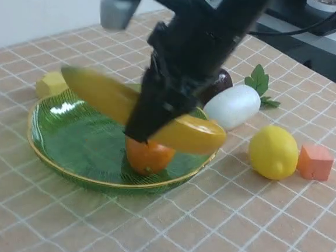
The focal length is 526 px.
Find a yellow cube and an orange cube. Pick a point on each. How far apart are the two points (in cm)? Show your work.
Yellow cube: at (52, 84), depth ≈ 75.6 cm
Orange cube: at (316, 161), depth ≈ 71.8 cm
Offset in the image plane ≈ 38.5 cm
Depth offset = 75.6 - 71.8 = 3.8 cm
Total distance = √(offset in the image plane² + depth offset²) = √(38.5² + 3.8²) = 38.7 cm
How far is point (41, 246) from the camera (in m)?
0.536
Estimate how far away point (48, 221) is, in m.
0.568
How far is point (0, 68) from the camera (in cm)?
84.4
